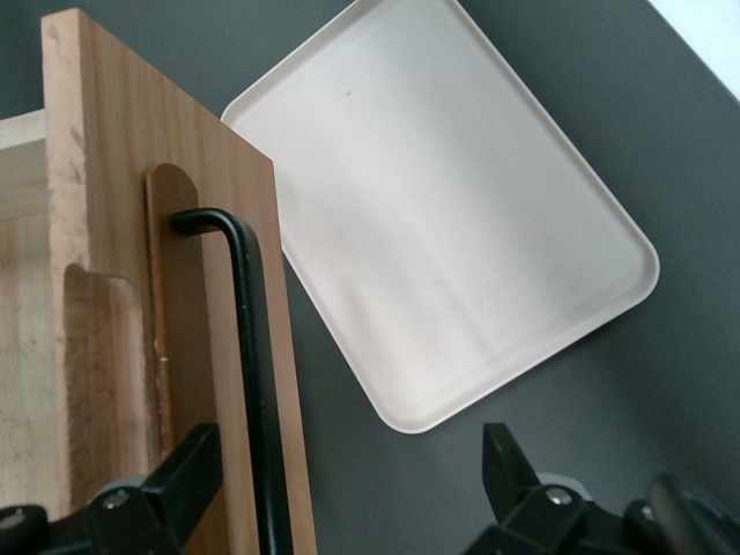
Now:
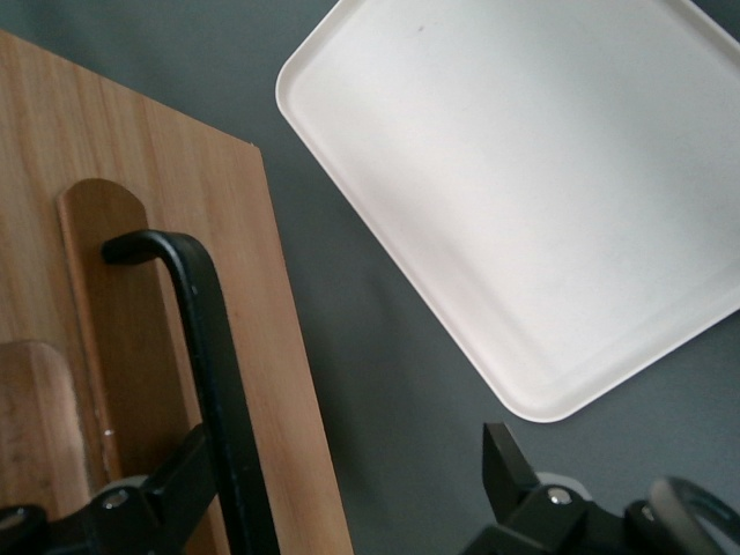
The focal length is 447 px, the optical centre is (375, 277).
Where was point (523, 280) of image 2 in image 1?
[406, 311]
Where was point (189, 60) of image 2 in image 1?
hidden
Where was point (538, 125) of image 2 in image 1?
[430, 185]
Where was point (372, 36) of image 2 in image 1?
[308, 92]
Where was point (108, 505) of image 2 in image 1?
on the gripper
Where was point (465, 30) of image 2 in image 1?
[383, 101]
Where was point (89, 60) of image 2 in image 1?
hidden
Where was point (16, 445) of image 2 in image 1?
moved
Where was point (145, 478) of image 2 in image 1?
on the gripper
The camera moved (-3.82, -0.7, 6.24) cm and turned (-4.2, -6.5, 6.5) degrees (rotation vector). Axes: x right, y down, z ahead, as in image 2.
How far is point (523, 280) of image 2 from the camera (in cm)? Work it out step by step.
In image 1: (406, 311)
Lens distortion: small
With the camera's turn undone = (406, 311) rotated by (4.2, 6.5, -6.5) degrees = (459, 272)
Shift in x = 459 - 523 = -64 px
Pixels from centre = 459 - 375 = 84 px
Depth = (focal length * move right - pixels from centre * move ahead) / shift = (447 * (-3.82) - 84 * 6.24) / (-64) = (-1707.54 - 524.16) / (-64) = -2231.7 / (-64) = 34.9 cm
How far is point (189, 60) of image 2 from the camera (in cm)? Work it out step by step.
In image 1: hidden, so can't triangulate
Depth ~ 46.3 cm
